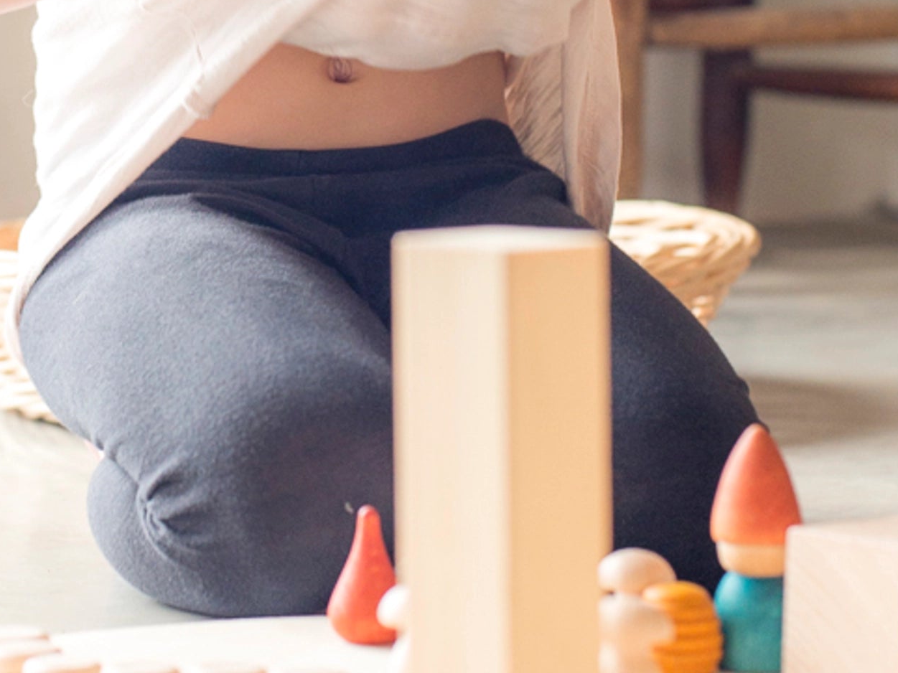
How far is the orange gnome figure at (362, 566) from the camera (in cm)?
133.1
